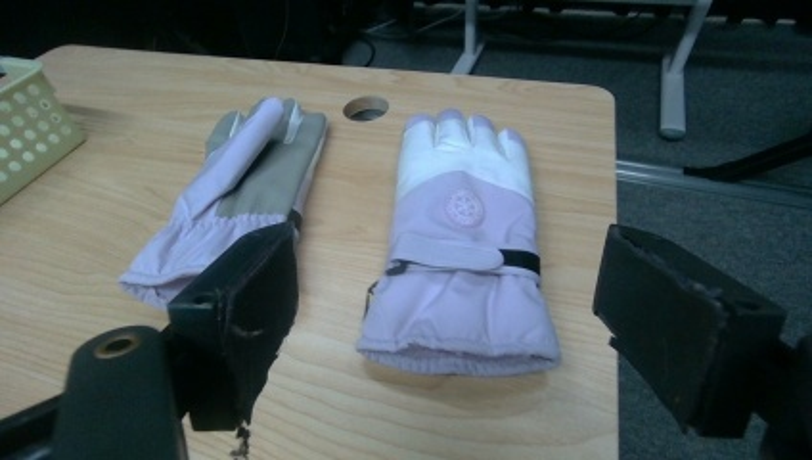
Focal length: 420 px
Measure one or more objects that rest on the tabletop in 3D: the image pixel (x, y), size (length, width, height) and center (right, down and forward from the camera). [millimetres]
1. lavender and white glove: [458, 292]; [221, 107, 39]; [38, -7, 306] mm

